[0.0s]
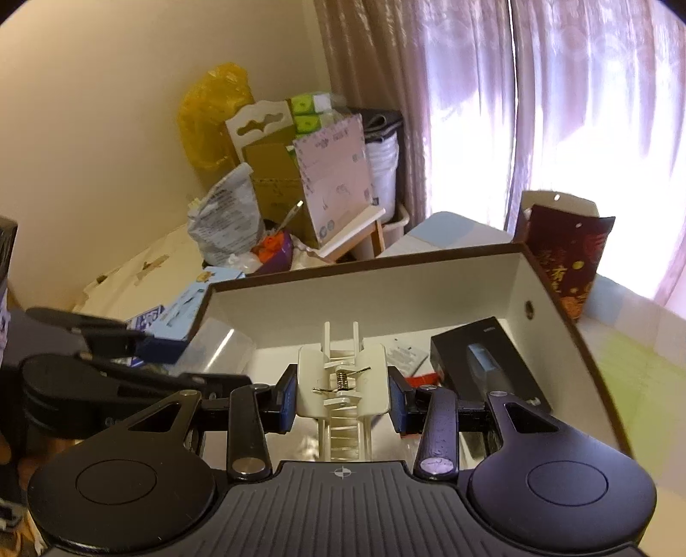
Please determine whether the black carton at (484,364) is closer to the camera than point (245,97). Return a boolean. true
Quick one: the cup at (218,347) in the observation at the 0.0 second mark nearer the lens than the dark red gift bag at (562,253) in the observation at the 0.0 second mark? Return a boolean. true
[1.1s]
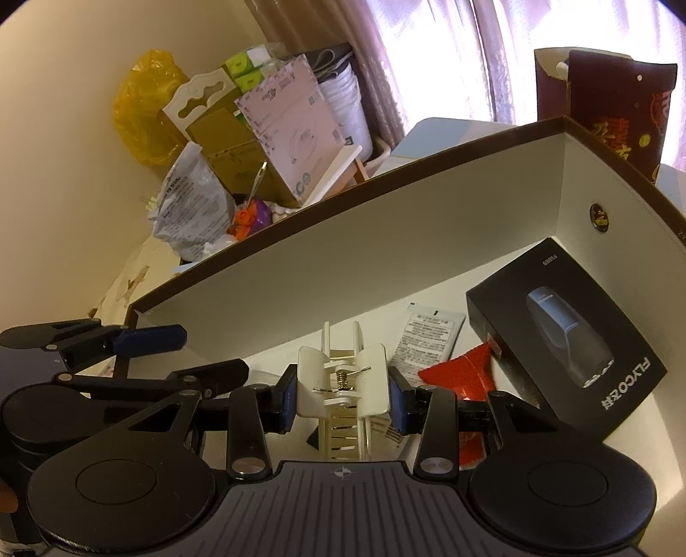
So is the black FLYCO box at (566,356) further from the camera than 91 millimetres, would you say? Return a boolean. true
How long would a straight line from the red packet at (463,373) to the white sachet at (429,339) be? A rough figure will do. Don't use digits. forty-one millimetres
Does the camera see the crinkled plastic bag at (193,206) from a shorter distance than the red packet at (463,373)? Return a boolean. false
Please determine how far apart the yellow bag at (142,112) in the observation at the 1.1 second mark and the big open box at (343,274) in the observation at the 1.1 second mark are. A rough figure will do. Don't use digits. one thousand one hundred ninety-eight millimetres
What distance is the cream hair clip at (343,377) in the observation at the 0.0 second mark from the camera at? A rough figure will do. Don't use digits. one hundred twenty-nine millimetres
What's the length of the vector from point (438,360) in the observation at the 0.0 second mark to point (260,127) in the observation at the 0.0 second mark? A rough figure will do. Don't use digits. one thousand two hundred fifty-five millimetres
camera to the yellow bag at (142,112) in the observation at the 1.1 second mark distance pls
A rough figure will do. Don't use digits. eight hundred seventy-four millimetres
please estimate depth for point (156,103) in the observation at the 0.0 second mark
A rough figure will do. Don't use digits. one thousand fifty-seven millimetres
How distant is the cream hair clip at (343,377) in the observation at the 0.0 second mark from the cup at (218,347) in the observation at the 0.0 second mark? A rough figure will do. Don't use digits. one hundred three millimetres
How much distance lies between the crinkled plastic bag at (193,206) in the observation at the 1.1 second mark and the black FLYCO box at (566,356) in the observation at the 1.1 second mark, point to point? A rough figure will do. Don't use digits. nine hundred forty-six millimetres
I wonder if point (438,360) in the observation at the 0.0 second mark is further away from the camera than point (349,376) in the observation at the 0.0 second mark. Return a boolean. true
